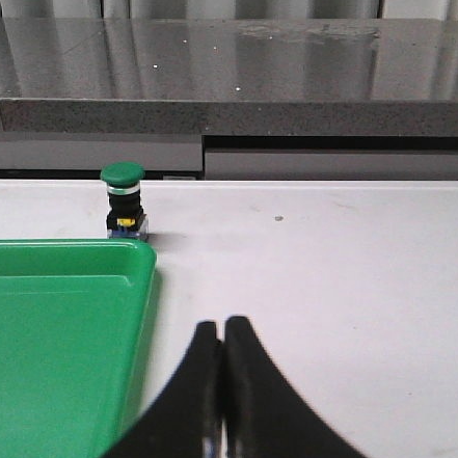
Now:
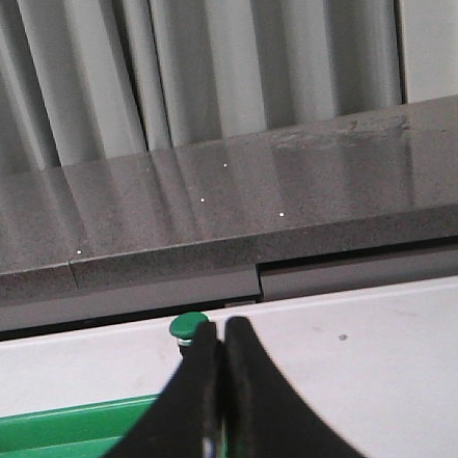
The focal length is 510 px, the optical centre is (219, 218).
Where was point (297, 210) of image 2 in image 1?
[255, 87]
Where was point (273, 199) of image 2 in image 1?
[231, 75]
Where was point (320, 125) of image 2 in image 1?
[291, 22]
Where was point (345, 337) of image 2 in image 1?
[281, 218]
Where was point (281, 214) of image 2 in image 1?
[238, 88]
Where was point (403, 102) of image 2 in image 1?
[378, 17]
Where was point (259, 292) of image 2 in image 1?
[200, 169]
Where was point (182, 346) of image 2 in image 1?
[113, 195]
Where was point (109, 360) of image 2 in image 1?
[31, 209]
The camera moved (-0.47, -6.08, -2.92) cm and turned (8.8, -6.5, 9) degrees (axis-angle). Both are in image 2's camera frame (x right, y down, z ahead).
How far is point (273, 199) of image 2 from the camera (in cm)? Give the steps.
Same point in image 1: (231, 75)
Lens distortion: small
Corrected for the turn = (231, 75) rotated by (-8.8, 6.5, -9) degrees = (272, 151)
Disparity in y = 151 - 199 = -48 px
Pixels from centre = 151 - 218 = -67 px
Depth = (focal length * move down - pixels from centre * move ahead) / disparity = (510 * (-6.08) - (-67) * (-2.92)) / (-48) = (-3100.8 - 195.64) / (-48) = -3296.44 / (-48) = 68.7 cm
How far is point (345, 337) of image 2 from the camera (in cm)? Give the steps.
Same point in image 1: (281, 218)
Lens distortion: small
Corrected for the turn = (281, 218) rotated by (-8.8, 6.5, -9) degrees = (347, 283)
Disparity in y = 283 - 337 = -54 px
Pixels from centre = 283 - 218 = 65 px
Depth = (focal length * move down - pixels from centre * move ahead) / disparity = (510 * (-6.08) - 65 * (-2.92)) / (-54) = (-3100.8 - (-189.8)) / (-54) = -2911 / (-54) = 53.9 cm
